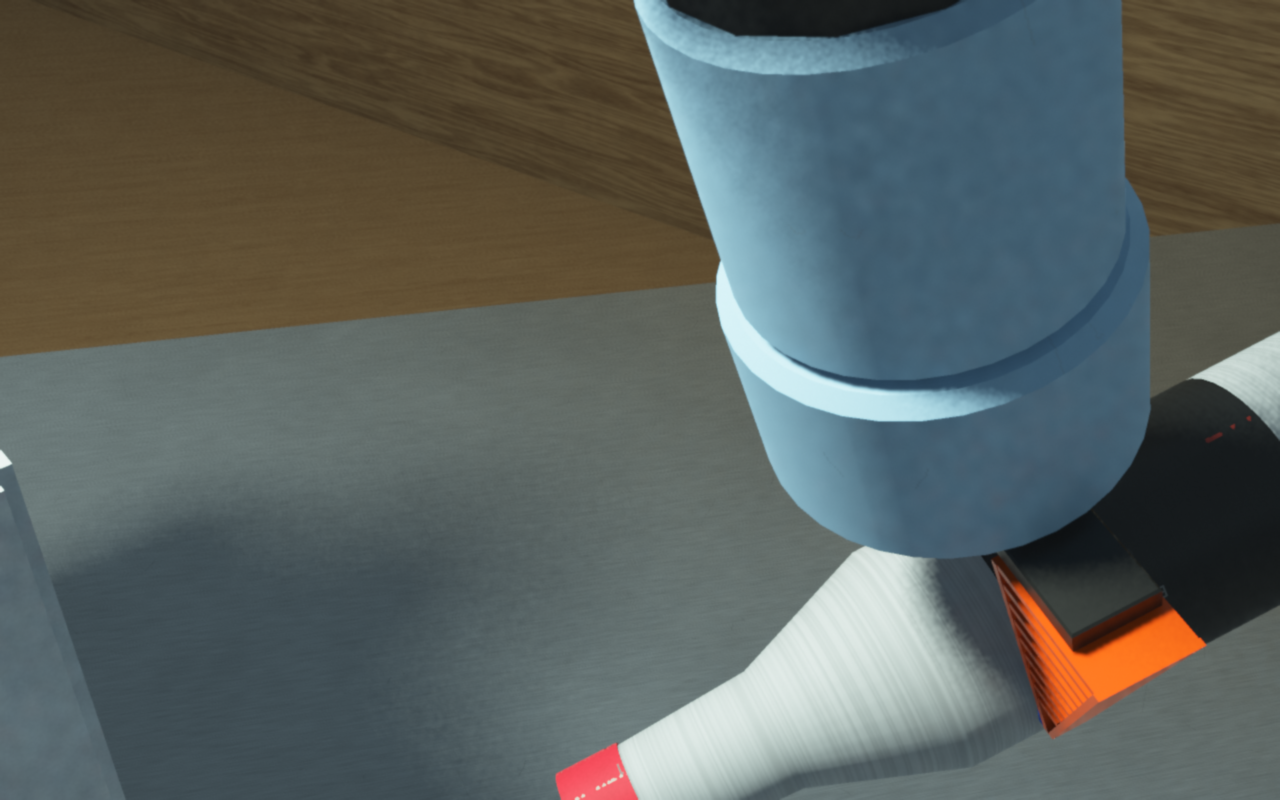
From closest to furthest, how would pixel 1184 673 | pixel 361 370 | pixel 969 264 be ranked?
1. pixel 969 264
2. pixel 1184 673
3. pixel 361 370

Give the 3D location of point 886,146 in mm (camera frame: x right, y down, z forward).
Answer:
(33, -34, 178)

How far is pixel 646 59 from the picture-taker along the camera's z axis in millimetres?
2619

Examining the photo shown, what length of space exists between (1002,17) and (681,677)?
0.471 metres

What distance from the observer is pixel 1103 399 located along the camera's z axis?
226 millimetres

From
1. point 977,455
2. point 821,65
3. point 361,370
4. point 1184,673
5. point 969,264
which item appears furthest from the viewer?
point 361,370

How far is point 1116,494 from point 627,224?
2517 mm

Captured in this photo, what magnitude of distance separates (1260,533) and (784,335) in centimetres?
15.4

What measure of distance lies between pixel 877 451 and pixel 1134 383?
0.049 m

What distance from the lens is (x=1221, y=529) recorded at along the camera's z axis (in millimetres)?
307

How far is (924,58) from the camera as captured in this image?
168mm

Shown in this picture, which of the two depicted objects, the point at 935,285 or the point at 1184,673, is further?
the point at 1184,673

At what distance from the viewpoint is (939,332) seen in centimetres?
20.5

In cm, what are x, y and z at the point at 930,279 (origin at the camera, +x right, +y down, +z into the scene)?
(4.3, -1.8, 19.7)

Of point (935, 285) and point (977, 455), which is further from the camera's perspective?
point (977, 455)

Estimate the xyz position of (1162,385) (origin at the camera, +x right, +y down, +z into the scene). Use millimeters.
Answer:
(317, -9, 798)

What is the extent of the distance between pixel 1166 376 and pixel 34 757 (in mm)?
726

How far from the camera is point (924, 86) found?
0.171 meters

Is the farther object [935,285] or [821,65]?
[935,285]

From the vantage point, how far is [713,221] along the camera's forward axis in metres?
0.216

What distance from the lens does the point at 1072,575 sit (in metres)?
0.241

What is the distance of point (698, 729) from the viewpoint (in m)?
0.321

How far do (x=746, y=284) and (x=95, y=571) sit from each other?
53.0 cm
